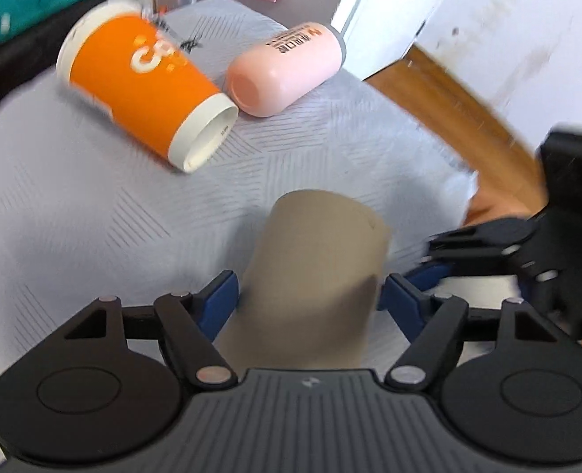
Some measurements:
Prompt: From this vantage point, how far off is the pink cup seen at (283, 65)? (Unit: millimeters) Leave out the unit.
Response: 231

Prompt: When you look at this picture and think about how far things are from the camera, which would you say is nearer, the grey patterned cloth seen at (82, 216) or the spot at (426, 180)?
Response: grey patterned cloth seen at (82, 216)

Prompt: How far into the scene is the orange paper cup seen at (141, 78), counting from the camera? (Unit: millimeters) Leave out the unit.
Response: 179

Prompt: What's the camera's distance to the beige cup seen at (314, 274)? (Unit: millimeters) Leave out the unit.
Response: 122

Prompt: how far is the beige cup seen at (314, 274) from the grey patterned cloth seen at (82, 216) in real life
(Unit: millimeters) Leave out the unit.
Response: 174

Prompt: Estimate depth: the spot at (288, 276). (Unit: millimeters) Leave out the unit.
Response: 123

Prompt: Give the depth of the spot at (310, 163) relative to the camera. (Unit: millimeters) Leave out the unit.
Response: 268

